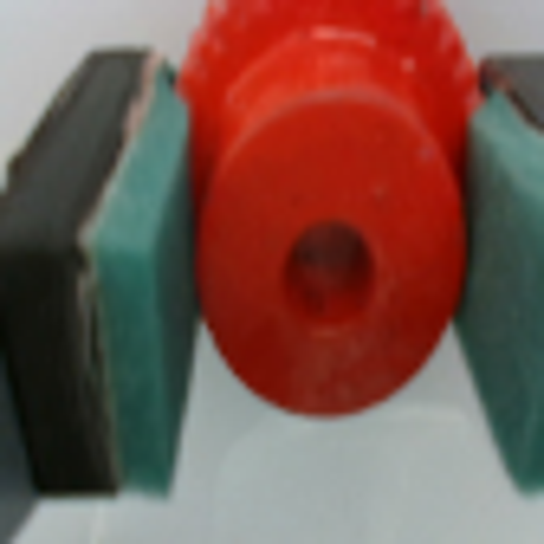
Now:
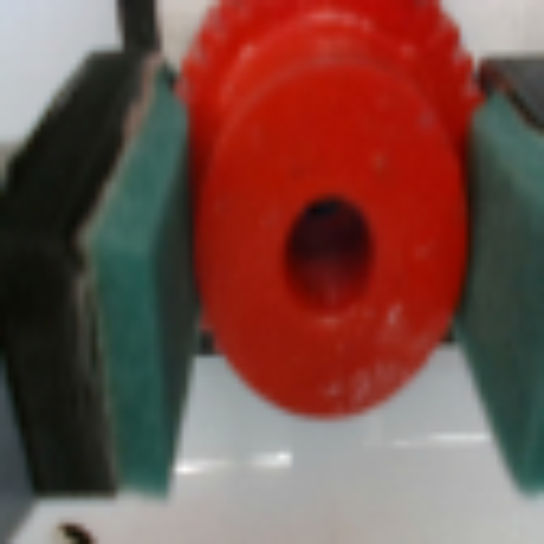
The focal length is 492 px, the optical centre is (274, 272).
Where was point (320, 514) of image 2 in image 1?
out of view
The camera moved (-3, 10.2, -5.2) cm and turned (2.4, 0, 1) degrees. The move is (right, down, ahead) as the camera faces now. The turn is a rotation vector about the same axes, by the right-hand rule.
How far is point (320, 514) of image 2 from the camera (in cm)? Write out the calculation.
Match in image 1: out of view, so can't triangulate
Estimated depth ≈ 49.1 cm
